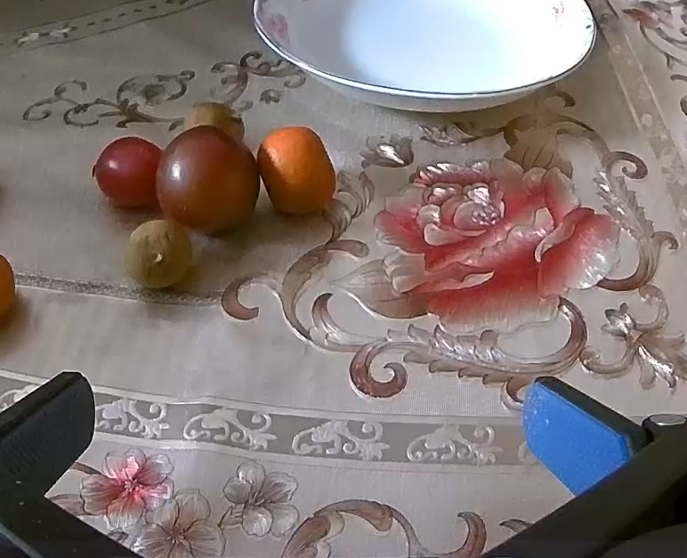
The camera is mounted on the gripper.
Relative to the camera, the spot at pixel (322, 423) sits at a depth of 8in.
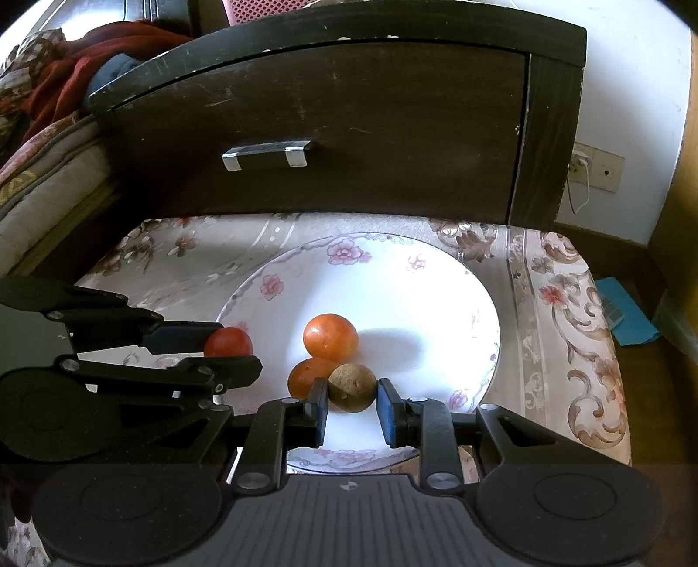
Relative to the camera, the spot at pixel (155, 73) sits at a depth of 9in.
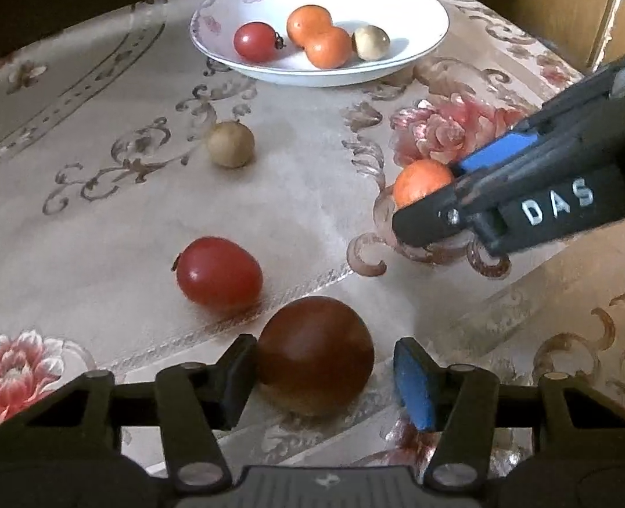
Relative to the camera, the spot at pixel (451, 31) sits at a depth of 12in.
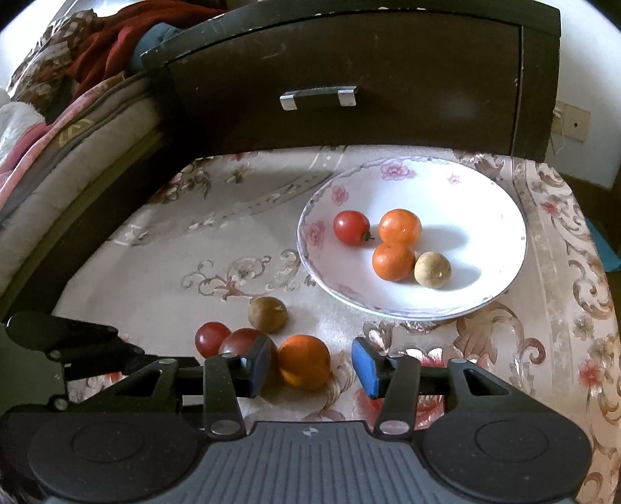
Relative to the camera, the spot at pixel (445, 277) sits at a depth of 7in.
